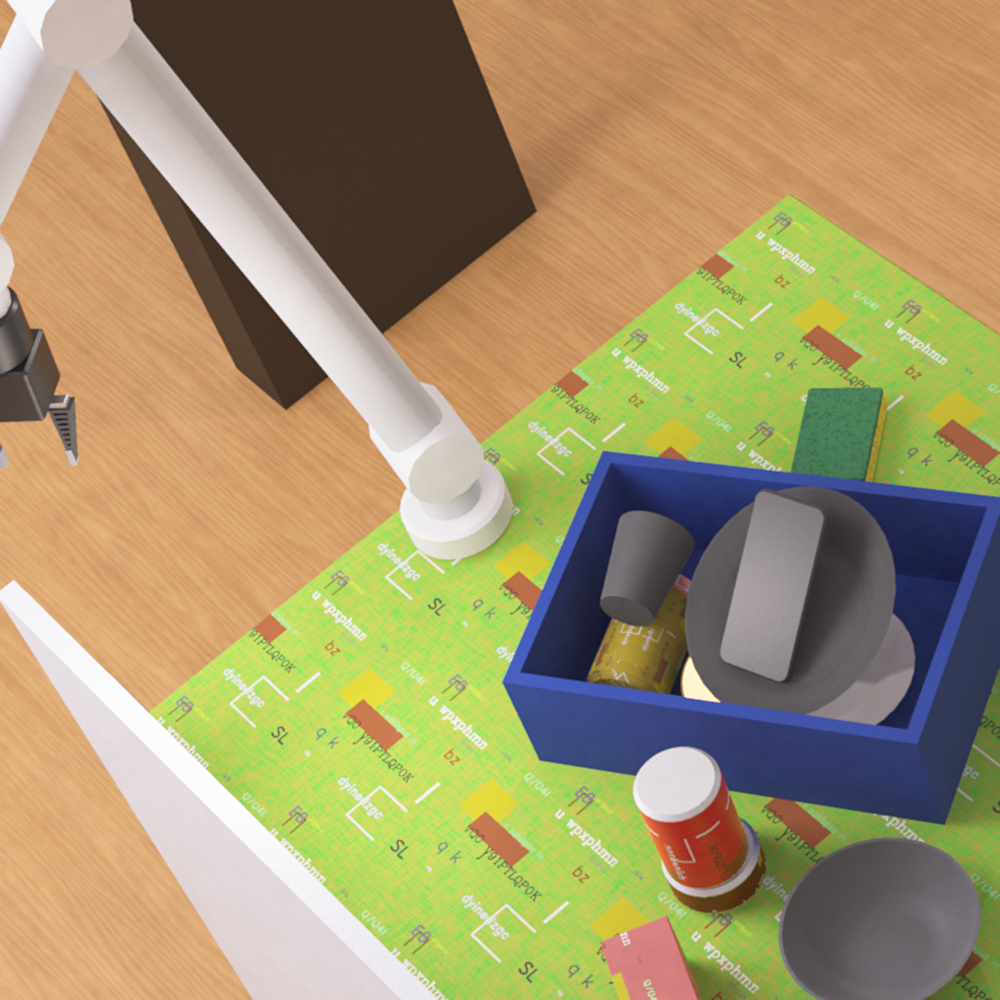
Prompt: From where this photo was taken, how far away is the bowl at pixel (x=879, y=922)?
Response: The z-distance from the camera to the bowl at pixel (x=879, y=922) is 2.98 metres.

Prompt: Checking: how far is the sponge at pixel (x=840, y=433) from my camera right now?
Response: In this image, the depth of the sponge at pixel (x=840, y=433) is roughly 3.30 metres.

Prompt: Say how far the spot at pixel (x=867, y=972) is from the sponge at pixel (x=840, y=433).
Response: The spot at pixel (x=867, y=972) and the sponge at pixel (x=840, y=433) are 0.57 metres apart.

Prompt: Which is closer: the spot at pixel (x=796, y=214), the can at pixel (x=691, y=817)?
Response: The nearer to the camera, of the spot at pixel (x=796, y=214) and the can at pixel (x=691, y=817), is the can at pixel (x=691, y=817).

Prompt: Find the distance between the phone at pixel (x=774, y=585) and the camera.
Response: Seen from the camera, the phone at pixel (x=774, y=585) lies at a depth of 3.07 metres.

Prompt: Guess how far the spot at pixel (x=774, y=578) is from the lens.
Response: Relative to the camera, the spot at pixel (x=774, y=578) sits at a depth of 3.07 metres.

Prompt: Which of the two, the spot at pixel (x=971, y=23) or the spot at pixel (x=867, y=972), is further from the camera?
Response: Checking the spot at pixel (x=971, y=23) against the spot at pixel (x=867, y=972), the farther from the camera turns out to be the spot at pixel (x=971, y=23).

Prompt: Estimate how far the bowl at pixel (x=879, y=922) lies from the phone at pixel (x=774, y=585) in the physical scene.
Response: The distance separating the phone at pixel (x=774, y=585) and the bowl at pixel (x=879, y=922) is roughly 0.30 metres.

